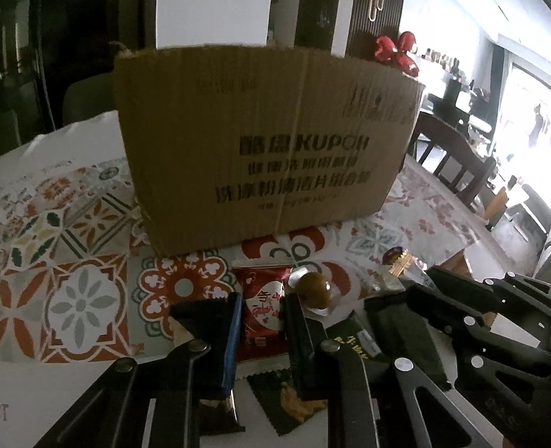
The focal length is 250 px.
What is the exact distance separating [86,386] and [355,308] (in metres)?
0.21

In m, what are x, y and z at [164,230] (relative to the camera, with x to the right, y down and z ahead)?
(-0.078, 0.004, 0.159)

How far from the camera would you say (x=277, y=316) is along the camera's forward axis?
111 millimetres

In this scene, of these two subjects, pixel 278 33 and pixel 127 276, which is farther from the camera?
pixel 278 33

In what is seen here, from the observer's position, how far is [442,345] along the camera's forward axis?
149mm

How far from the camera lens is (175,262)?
0.18 m

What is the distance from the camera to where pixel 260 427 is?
0.344ft

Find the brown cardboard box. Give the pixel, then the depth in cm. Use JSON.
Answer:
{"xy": [266, 147], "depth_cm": 14.6}

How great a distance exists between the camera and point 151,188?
0.438 feet

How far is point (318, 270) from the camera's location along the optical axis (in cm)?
19.6

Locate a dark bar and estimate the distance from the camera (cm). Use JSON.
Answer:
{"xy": [218, 409], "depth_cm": 10.3}

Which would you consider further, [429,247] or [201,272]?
[429,247]

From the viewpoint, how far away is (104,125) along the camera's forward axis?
402mm

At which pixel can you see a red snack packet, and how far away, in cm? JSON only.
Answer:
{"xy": [264, 306], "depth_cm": 11.4}

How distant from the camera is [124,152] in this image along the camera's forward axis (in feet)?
1.02

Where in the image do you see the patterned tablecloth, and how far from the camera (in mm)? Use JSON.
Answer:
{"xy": [67, 270], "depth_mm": 158}

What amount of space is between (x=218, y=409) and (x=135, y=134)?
15.6cm

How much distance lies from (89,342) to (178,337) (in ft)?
0.24

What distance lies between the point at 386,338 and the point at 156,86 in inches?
8.18

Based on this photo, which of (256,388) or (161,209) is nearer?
(256,388)

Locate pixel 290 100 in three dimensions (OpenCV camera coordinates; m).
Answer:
(0.009, -0.072, 0.129)
